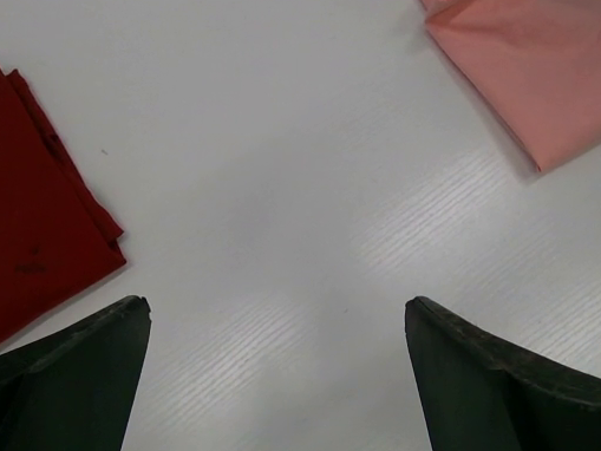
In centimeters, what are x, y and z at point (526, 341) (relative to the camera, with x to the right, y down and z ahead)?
(15.8, 8.1, 31.8)

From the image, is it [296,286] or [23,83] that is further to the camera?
[23,83]

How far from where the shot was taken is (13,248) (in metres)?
0.317

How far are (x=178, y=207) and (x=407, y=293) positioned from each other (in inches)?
7.19

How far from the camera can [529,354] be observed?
9.3cm

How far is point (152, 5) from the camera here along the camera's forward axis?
0.411 metres

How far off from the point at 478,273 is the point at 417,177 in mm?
85

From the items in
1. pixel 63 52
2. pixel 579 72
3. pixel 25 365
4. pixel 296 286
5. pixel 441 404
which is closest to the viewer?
pixel 25 365

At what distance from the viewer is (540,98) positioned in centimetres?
36.2

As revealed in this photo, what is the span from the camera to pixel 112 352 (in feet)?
0.389

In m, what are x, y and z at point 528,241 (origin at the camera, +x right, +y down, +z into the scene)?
(0.168, 0.012, 0.340)

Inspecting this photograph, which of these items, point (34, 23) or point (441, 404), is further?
point (34, 23)

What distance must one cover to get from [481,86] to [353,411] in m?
0.268

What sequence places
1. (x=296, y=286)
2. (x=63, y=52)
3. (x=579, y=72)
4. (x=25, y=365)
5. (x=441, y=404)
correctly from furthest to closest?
(x=63, y=52) → (x=579, y=72) → (x=296, y=286) → (x=441, y=404) → (x=25, y=365)

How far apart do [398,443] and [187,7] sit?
38.8cm

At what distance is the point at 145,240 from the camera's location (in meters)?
0.346

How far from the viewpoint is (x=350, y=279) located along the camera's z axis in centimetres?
33.4

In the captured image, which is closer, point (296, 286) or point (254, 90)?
point (296, 286)

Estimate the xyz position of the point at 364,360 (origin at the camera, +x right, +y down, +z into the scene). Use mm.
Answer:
(44, 94, 317)

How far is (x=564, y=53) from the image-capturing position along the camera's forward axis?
373mm

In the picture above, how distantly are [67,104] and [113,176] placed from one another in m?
0.079

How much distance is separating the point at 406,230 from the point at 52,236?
0.834ft

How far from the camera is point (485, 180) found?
355mm
